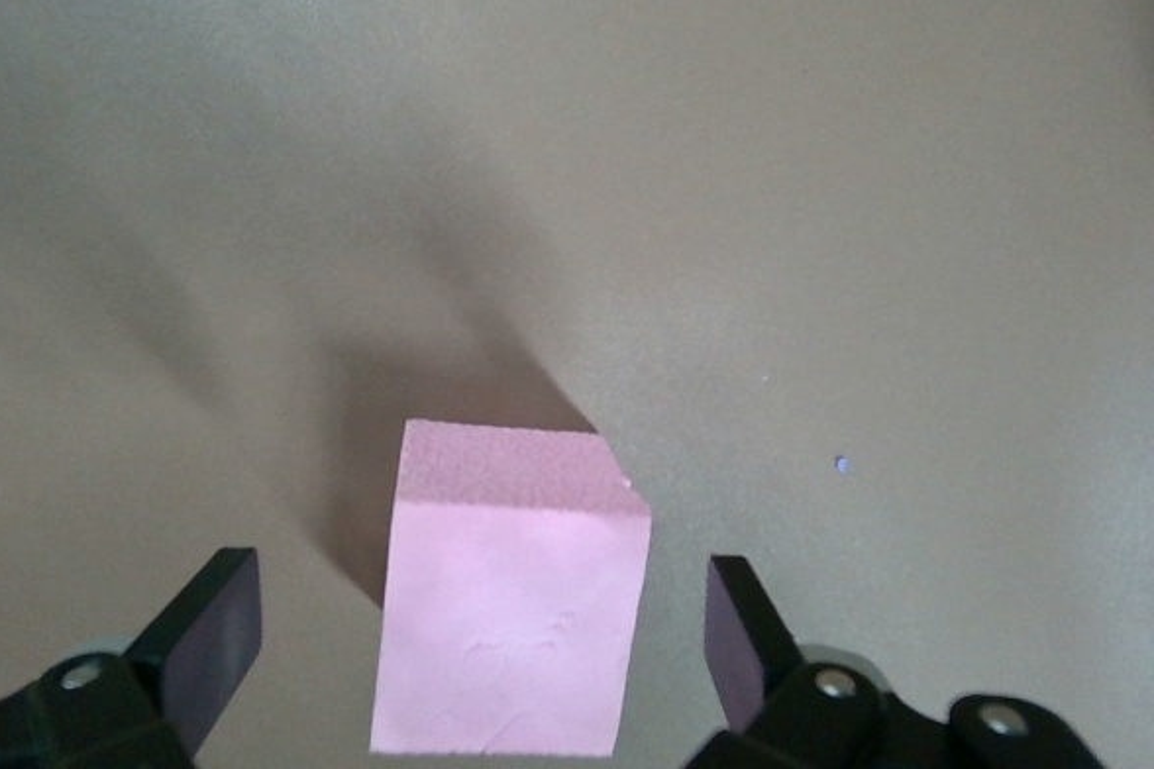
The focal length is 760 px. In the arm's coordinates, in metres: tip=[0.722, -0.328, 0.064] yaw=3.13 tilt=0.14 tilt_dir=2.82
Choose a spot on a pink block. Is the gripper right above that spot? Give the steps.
Pink block: pixel (517, 593)
Going straight down, the gripper lands at: (480, 571)
Error right in the image ≈ 0.008 m
Error up in the image ≈ -0.007 m
Image right, in the arm's axes = (cos(yaw), sin(yaw)) = (cos(3.13), sin(3.13)) = (-1.000, 0.012)
Image up, in the arm's axes = (-sin(yaw), cos(yaw)) = (-0.012, -1.000)
Move = error right × image right + error up × image up = 0.008 × (-1.000, 0.012) + (-0.007) × (-0.012, -1.000) = (-0.008, 0.007) m
Target = tip + move = (0.722, -0.328) + (-0.008, 0.007) = (0.714, -0.321) m
Length of the move = √((-0.008)² + 0.007²) = 0.011 m
Lined up (within 0.02 m)? 0.011 < 0.02, so yes
